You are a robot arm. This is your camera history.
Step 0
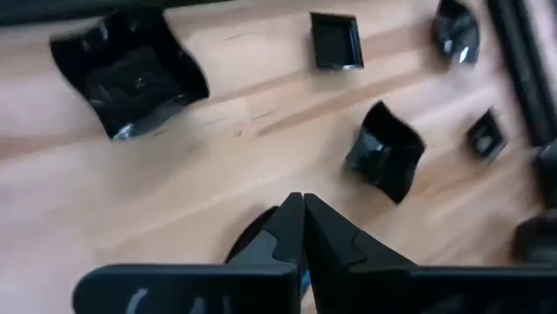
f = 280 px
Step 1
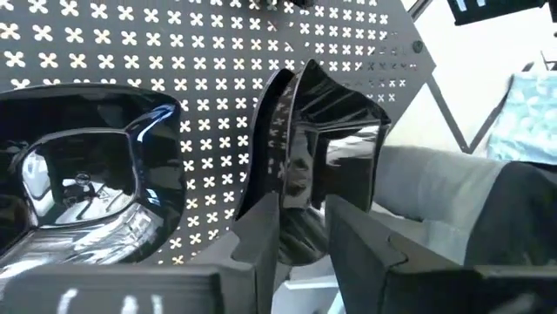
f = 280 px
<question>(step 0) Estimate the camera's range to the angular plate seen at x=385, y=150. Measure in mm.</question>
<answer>333</answer>
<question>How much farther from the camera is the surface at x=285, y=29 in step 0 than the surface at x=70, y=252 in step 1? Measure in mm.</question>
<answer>175</answer>
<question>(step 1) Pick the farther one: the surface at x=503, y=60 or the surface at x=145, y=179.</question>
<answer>surface at x=503, y=60</answer>
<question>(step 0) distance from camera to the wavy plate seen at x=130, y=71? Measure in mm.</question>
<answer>230</answer>
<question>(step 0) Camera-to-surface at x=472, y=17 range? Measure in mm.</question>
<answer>398</answer>
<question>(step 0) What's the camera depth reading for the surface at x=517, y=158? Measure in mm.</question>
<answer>451</answer>
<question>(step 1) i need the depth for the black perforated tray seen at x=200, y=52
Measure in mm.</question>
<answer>157</answer>
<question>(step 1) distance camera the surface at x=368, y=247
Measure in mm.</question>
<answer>68</answer>
